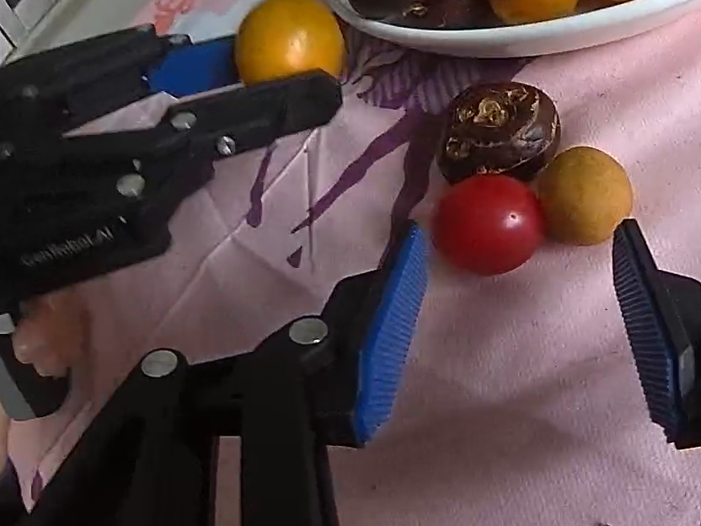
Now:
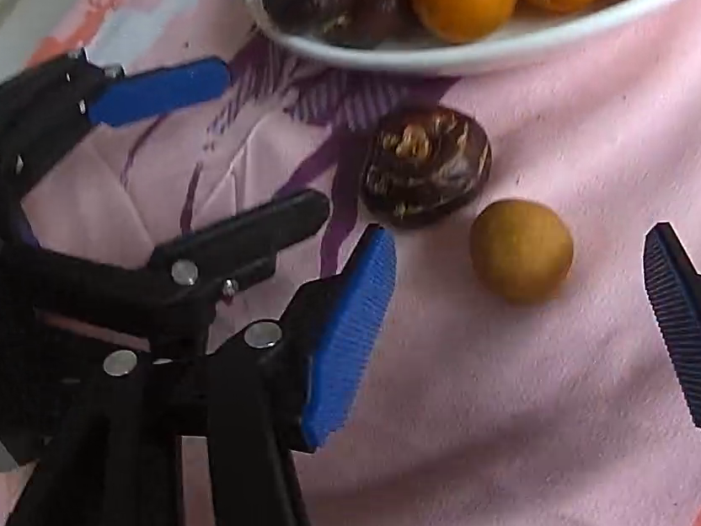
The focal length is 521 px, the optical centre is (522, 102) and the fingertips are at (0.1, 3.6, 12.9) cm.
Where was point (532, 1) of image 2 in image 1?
out of view
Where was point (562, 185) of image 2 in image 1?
[623, 151]
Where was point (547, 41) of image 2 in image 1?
[609, 23]
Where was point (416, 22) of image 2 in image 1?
[489, 10]
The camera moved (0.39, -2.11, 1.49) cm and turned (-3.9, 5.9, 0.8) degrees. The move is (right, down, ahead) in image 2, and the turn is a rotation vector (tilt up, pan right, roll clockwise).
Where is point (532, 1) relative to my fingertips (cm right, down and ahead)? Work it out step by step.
Match in image 1: out of view, so can't triangulate
Depth ~ 18.4 cm
Right of the camera = (x - centre x) * depth / focal length = (532 - 522) * 18.4 / 521 = 0.4 cm
Down from the camera = (y - centre y) * depth / focal length = (1 - 102) * 18.4 / 521 = -3.6 cm
From the fingertips = (right, down, depth) - fingertips = (0.4, -3.6, 18.4) - (0.1, 3.6, 12.9) = (0.3, -7.2, 5.5) cm
Is that point where the fingertips would close? no
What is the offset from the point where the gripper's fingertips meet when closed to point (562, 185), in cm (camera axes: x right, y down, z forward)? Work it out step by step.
Match in image 1: (623, 151)
Lens distortion: small
With the camera's turn undone = (623, 151) rotated by (3.9, -5.9, -0.8) degrees = (568, 114)
Parallax in y = 114 - 185 = -71 px
Pixels from centre = 114 - 102 = 12 px
Depth = (focal length * move down - pixels from centre * move ahead) / parallax = (521 * (-2.11) - 12 * 1.49) / (-71) = (-1099.31 - 17.88) / (-71) = -1117.19 / (-71) = 15.7 cm
Right of the camera = (x - centre x) * depth / focal length = (562 - 522) * 15.7 / 521 = 1.2 cm
Down from the camera = (y - centre y) * depth / focal length = (185 - 102) * 15.7 / 521 = 2.5 cm
From the fingertips = (right, down, depth) - fingertips = (1.2, 2.5, 15.7) - (0.1, 3.6, 12.9) = (1.1, -1.1, 2.8) cm
Is that point where the fingertips would close? no
